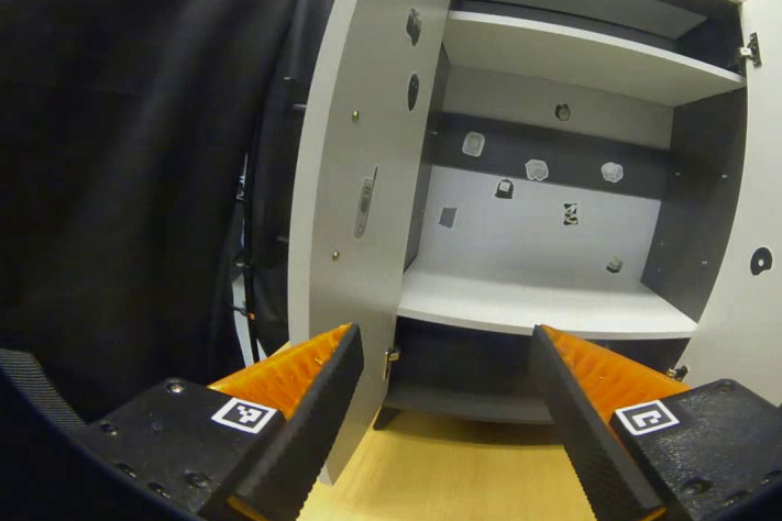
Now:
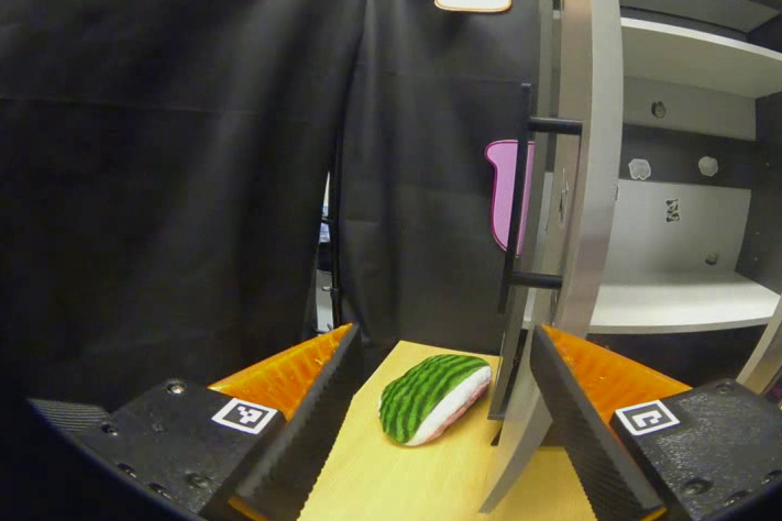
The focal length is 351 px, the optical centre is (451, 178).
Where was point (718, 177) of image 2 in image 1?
[623, 184]
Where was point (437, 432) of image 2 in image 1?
hidden
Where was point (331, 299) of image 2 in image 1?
[243, 276]
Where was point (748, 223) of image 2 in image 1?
[655, 233]
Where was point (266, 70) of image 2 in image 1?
[191, 59]
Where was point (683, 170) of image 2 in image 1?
[585, 175]
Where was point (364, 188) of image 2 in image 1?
[276, 172]
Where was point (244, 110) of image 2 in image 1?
[168, 94]
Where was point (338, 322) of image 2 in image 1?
[249, 300]
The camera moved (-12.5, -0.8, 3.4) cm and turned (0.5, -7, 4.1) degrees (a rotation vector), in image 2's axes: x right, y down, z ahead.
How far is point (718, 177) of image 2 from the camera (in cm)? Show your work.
In image 1: (623, 184)
Lens distortion: too large to triangulate
Depth by eye ≈ 58.8 cm
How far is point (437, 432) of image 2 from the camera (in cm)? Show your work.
In image 1: hidden, so can't triangulate
Depth by eye ≈ 45.4 cm
